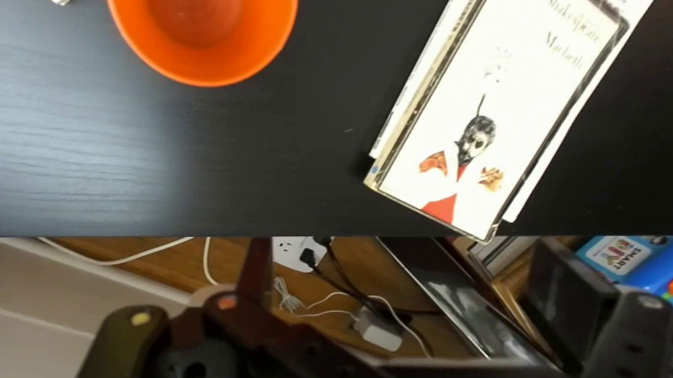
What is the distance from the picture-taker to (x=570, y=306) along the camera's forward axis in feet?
0.45

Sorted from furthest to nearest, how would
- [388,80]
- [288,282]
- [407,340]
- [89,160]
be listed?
[407,340] → [288,282] → [388,80] → [89,160]

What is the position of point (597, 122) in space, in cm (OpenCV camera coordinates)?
(20.3, -5.1, 38.6)

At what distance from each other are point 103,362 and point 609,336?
3.93 inches

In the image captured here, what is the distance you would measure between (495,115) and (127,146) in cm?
24.6

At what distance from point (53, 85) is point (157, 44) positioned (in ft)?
0.24

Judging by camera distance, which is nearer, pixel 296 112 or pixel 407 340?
pixel 296 112

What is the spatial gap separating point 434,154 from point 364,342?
0.76 metres

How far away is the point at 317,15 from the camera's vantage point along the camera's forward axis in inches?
11.61

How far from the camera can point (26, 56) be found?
25.3 centimetres

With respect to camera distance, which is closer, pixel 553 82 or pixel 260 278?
pixel 260 278

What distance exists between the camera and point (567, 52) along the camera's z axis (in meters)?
0.34

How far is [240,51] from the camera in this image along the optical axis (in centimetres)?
23.9

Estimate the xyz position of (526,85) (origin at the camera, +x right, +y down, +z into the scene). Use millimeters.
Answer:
(131, -72, 341)

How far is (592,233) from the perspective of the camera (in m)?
0.42

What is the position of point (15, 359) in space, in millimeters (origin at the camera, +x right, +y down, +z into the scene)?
(-436, 232, 616)

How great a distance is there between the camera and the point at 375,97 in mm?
323

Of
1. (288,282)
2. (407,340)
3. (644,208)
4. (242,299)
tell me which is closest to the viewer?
(242,299)

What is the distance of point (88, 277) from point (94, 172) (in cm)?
63.4

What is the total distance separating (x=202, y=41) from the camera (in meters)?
0.27

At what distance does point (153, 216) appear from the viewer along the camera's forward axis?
30.0 cm

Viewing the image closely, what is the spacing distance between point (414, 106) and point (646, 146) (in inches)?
8.77

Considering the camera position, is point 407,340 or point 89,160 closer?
point 89,160
